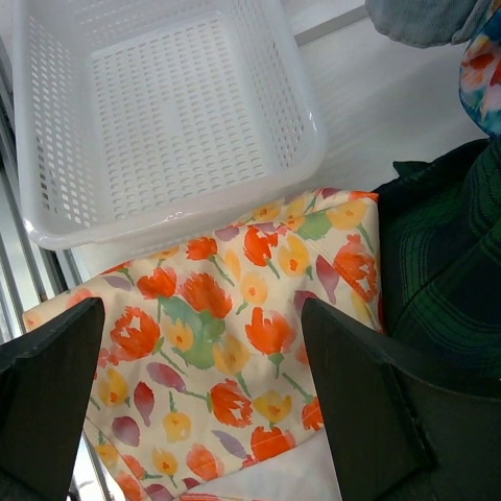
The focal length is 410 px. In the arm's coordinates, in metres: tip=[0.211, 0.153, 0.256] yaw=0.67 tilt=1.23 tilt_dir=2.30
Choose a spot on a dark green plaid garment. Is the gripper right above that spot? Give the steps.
Dark green plaid garment: at (486, 177)
Where the gripper would land: (243, 356)
Gap right in the picture ≈ 0.119 m
Gap up in the picture ≈ 0.056 m
Picture right, in the arm's axes = (cos(yaw), sin(yaw)) = (cos(0.67), sin(0.67)) = (0.784, 0.621)
Picture up, in the arm's axes = (-sin(yaw), cos(yaw)) = (-0.621, 0.784)
Move = gap right * picture right + gap up * picture up = 0.119 * (0.784, 0.621) + 0.056 * (-0.621, 0.784) = (0.059, 0.118) m
New position = tip + move = (0.211, 0.153) + (0.059, 0.118) = (0.270, 0.271) m
Length of the move = sqrt(0.059^2 + 0.118^2) = 0.132 m
Lined up (within 0.02 m)? 0.132 >= 0.02, so no
